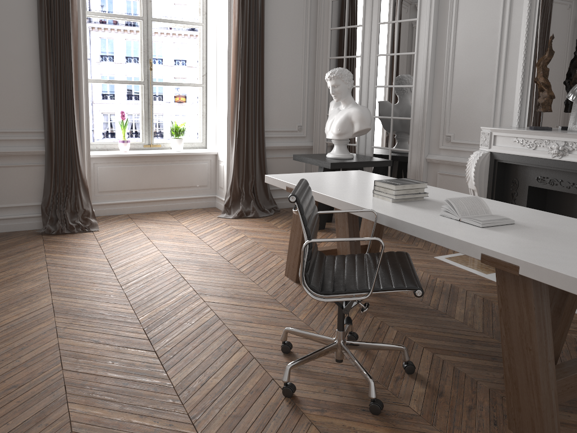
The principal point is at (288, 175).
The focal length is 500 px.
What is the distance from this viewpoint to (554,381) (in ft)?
6.40

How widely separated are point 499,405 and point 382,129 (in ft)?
11.8

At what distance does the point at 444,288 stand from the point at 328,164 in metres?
1.66

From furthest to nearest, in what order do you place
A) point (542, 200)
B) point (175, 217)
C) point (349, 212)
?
point (175, 217), point (542, 200), point (349, 212)

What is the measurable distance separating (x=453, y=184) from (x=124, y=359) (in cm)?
356

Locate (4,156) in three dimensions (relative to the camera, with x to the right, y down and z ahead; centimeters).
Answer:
(-270, -19, 472)

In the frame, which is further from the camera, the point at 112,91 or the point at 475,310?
the point at 112,91

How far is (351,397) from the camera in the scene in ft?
7.38

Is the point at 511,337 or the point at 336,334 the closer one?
the point at 511,337

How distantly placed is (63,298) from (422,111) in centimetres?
365

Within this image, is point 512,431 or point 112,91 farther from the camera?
point 112,91

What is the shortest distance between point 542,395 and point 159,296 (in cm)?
232

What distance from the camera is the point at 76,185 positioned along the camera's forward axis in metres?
4.92

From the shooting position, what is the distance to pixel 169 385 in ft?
7.55

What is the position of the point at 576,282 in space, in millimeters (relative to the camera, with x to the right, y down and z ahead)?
(976, 360, 1690)

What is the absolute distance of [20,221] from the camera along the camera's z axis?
484cm

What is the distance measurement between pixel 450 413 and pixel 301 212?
3.55ft

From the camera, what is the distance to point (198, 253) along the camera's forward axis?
4278 millimetres

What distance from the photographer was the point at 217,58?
589 centimetres

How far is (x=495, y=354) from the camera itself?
8.78 ft

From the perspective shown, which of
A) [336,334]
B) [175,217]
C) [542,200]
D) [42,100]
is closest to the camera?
[336,334]

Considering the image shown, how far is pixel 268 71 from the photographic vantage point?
5875mm

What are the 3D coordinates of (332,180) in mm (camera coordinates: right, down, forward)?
(322, 30, 3675)
